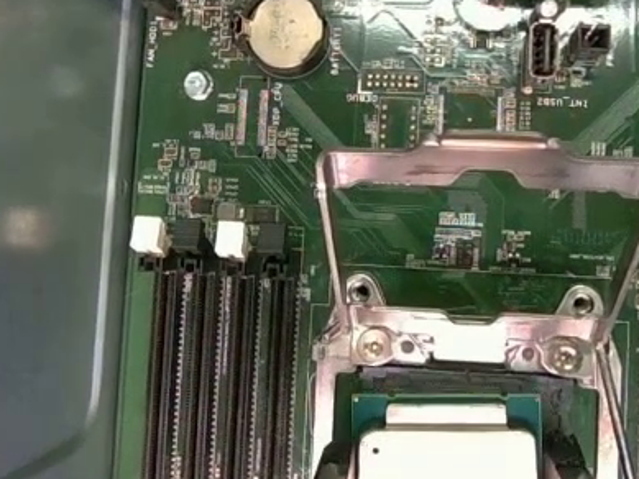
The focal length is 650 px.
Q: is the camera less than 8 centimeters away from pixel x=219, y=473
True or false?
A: false
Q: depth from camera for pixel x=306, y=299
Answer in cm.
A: 17.1 centimeters
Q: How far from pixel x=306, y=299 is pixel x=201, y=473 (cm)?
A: 5.1 centimeters
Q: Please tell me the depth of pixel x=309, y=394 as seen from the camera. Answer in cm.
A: 17.0 centimeters
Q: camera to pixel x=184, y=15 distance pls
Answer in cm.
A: 17.7 centimeters
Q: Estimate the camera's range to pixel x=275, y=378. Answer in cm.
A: 17.0 centimeters
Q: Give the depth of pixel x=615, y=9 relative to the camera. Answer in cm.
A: 15.5 centimeters
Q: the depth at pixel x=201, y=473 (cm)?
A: 17.4 centimeters
